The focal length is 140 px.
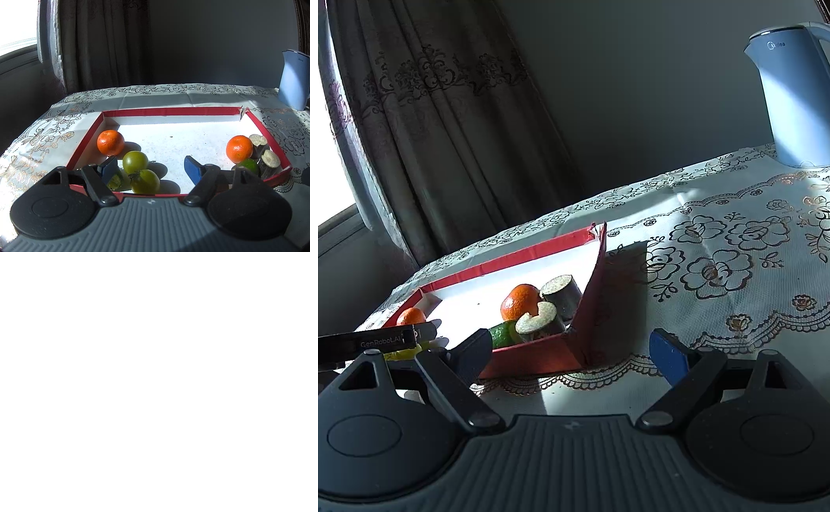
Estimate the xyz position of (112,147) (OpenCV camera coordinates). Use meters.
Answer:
(-0.058, 0.036, 0.209)

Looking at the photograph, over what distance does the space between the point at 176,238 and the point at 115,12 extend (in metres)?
0.972

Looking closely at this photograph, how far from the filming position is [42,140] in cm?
26.6

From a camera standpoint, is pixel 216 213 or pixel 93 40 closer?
pixel 216 213

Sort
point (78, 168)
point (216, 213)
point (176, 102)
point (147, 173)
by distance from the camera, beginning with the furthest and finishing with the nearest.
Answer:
point (176, 102)
point (78, 168)
point (147, 173)
point (216, 213)

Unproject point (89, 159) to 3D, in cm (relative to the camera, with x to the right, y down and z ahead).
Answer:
(-10.1, 5.9, 21.5)

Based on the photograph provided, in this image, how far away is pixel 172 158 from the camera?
0.216 metres

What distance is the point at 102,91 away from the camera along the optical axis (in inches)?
21.14

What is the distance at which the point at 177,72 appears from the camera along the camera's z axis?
120.1 centimetres

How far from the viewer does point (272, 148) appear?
176mm

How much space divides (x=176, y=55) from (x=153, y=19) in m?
0.391

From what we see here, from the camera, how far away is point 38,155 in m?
0.223

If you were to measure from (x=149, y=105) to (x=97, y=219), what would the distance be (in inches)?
14.05

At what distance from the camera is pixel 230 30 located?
91.1 centimetres

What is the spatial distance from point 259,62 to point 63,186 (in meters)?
1.472

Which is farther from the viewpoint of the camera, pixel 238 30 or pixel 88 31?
pixel 238 30

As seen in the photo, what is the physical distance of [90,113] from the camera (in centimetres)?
36.7

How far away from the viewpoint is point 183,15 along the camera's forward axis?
0.955 meters

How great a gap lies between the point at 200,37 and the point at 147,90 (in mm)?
897

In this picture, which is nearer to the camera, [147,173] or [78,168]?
[147,173]

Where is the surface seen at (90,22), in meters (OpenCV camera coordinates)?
(-0.302, -0.501, 0.547)

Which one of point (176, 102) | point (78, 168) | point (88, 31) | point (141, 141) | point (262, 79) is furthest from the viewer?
point (262, 79)

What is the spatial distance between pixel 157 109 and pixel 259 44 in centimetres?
130.0
